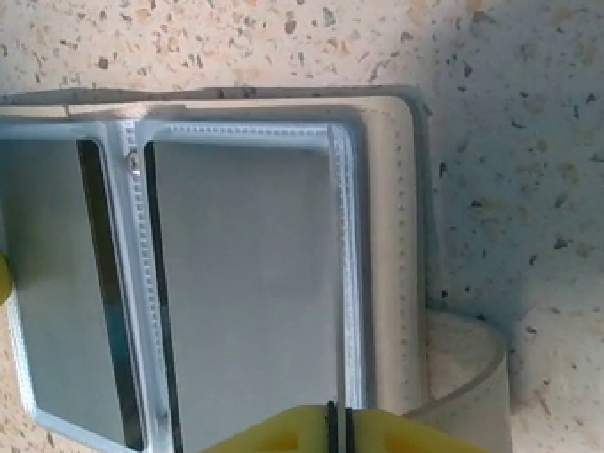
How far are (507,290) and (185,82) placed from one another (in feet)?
0.289

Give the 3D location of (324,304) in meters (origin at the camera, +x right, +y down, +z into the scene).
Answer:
(0.004, 0.015, 0.137)

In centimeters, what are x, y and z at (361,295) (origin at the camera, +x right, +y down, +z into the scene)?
(1.1, 1.3, 13.1)

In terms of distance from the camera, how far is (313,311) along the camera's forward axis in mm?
140

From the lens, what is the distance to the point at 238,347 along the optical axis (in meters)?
0.157

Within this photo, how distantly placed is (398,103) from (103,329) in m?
0.109

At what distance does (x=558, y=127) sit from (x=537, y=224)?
1.8 centimetres

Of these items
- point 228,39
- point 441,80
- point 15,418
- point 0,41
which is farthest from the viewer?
point 15,418

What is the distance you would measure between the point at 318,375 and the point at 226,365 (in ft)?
0.091

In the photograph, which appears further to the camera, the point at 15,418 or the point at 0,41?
the point at 15,418

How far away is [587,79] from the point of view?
0.109 m

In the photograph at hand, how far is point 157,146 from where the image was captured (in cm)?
15.8

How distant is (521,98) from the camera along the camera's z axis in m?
0.116

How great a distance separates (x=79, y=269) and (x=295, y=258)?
0.081 m

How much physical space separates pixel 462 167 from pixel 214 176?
0.174 ft

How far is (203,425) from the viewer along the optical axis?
0.173 meters

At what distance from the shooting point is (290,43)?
0.143 meters

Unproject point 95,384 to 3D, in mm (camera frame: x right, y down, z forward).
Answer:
(-59, 45, 203)

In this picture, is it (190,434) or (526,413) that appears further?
(190,434)

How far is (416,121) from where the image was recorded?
130mm

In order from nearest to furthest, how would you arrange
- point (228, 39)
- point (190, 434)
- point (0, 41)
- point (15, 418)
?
point (228, 39), point (190, 434), point (0, 41), point (15, 418)

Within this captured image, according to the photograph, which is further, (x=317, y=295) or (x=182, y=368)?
(x=182, y=368)

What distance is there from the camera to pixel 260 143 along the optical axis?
138 millimetres
